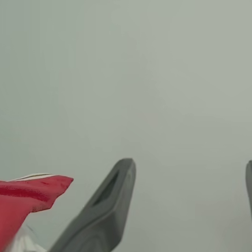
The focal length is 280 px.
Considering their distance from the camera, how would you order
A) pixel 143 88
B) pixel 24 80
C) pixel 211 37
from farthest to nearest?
pixel 24 80 → pixel 143 88 → pixel 211 37

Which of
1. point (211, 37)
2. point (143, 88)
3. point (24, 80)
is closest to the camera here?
point (211, 37)

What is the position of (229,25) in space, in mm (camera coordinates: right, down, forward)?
(198, -195, 529)

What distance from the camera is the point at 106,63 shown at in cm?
67.5

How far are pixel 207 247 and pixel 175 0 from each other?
0.587m

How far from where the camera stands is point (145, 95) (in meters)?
0.652

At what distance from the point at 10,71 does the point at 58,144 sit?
0.215 meters

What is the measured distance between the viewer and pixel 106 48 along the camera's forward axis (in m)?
0.664

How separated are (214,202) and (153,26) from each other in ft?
1.380

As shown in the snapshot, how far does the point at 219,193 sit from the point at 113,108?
12.74 inches

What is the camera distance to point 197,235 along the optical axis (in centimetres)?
69.1

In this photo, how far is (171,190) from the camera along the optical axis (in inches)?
27.12

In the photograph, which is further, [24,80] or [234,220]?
[24,80]

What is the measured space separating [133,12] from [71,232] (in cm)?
59.6

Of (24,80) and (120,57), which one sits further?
(24,80)

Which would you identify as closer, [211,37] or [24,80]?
[211,37]

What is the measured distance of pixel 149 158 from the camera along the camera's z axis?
69.2cm

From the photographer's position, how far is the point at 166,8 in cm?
57.8

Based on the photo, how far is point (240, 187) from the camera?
1.979ft

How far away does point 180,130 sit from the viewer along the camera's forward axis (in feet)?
2.081

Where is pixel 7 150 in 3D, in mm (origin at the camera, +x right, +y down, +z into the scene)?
(-329, 74, 896)

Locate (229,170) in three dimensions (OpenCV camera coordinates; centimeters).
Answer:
(23.3, 10.0, 60.5)

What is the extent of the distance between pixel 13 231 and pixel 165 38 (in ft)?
1.529
